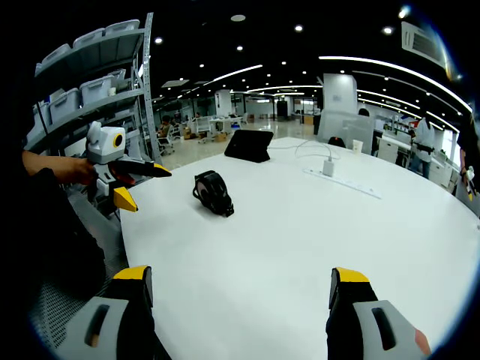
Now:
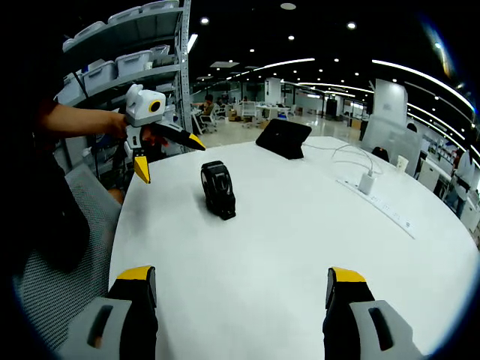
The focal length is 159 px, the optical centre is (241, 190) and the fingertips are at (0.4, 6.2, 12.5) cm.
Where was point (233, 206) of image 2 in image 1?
[230, 204]
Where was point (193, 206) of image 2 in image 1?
[194, 213]
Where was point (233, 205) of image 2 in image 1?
[230, 203]
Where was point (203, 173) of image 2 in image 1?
[200, 182]
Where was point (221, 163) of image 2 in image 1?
[213, 172]
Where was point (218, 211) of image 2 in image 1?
[219, 210]
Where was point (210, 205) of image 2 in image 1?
[211, 208]
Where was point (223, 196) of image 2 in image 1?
[221, 198]
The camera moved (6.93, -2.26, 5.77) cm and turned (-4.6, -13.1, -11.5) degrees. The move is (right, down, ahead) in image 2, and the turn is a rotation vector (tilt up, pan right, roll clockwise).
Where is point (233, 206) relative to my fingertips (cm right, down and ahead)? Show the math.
Same point in image 1: (230, 204)
Lens distortion: small
With the camera's turn undone = (230, 204) rotated by (4.6, 13.1, 11.5) degrees = (265, 192)
Disparity in x = 265 - 233 = 32 px
Pixels from centre = 265 - 241 = 24 px
Depth = (focal length * move right - pixels from centre * move ahead) / disparity = (159 * 6.93 - 24 * 5.77) / 32 = (1101.87 - 138.48) / 32 = 963.39 / 32 = 30.1 cm
Right of the camera = (x - centre x) * depth / focal length = (233 - 241) * 30.1 / 159 = -1.5 cm
Down from the camera = (y - centre y) * depth / focal length = (206 - 190) * 30.1 / 159 = 3.0 cm
Offset = (right, down, depth) - fingertips = (-1.5, 3.0, 30.1) - (0.4, 6.2, 12.5) = (-1.9, -3.2, 17.6) cm
Between the fingers? no
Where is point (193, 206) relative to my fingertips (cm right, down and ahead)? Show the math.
Same point in image 1: (194, 213)
Lens distortion: small
With the camera's turn undone = (194, 213) rotated by (4.6, 13.1, 11.5) degrees = (229, 194)
Disparity in x = 229 - 193 = 36 px
Pixels from centre = 229 - 241 = -12 px
Depth = (focal length * move right - pixels from centre * move ahead) / disparity = (159 * 6.93 - (-12) * 5.77) / 36 = (1101.87 - (-69.24)) / 36 = 1171.11 / 36 = 32.5 cm
Right of the camera ≈ -10.1 cm
Down from the camera ≈ 3.3 cm
Offset = (right, down, depth) - fingertips = (-10.1, 3.3, 32.5) - (0.4, 6.2, 12.5) = (-10.5, -2.9, 20.0) cm
Between the fingers? no
